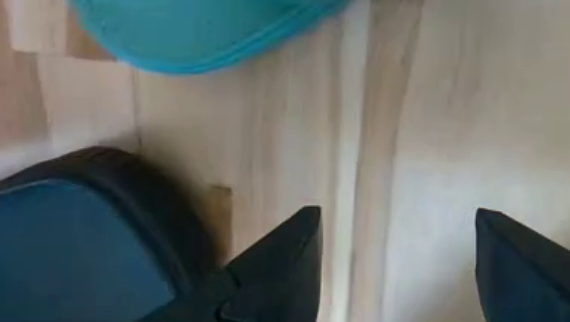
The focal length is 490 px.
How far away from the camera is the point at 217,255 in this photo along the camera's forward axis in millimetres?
196

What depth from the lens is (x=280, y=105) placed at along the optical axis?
0.173 meters

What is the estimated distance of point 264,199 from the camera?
0.185 metres

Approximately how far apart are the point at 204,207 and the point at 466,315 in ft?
0.347

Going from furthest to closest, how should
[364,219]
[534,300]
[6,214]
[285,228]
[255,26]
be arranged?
[6,214] → [364,219] → [255,26] → [285,228] → [534,300]

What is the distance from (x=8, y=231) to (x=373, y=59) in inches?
6.13

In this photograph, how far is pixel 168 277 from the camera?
18.0 centimetres

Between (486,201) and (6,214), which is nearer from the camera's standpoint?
(486,201)

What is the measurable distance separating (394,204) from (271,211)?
4.7 cm

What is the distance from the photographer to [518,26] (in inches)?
5.36

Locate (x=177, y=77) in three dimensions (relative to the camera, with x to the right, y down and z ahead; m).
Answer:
(-0.038, -0.031, 0.183)

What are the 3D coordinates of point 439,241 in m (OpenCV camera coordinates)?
(0.054, 0.028, 0.164)

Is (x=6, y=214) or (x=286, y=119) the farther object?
(x=6, y=214)

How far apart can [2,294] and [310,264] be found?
0.175 metres

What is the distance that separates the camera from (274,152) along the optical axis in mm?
179

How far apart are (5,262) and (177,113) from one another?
9.4 cm

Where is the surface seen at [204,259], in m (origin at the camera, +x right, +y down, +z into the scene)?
(-0.029, 0.037, 0.189)

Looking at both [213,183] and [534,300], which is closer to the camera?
[534,300]

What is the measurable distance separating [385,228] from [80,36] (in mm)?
134

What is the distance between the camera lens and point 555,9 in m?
0.131

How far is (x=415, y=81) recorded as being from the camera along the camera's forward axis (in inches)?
6.02

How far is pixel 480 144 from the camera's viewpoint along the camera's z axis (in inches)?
5.98

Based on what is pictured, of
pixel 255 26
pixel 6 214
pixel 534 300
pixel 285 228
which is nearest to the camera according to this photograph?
pixel 534 300
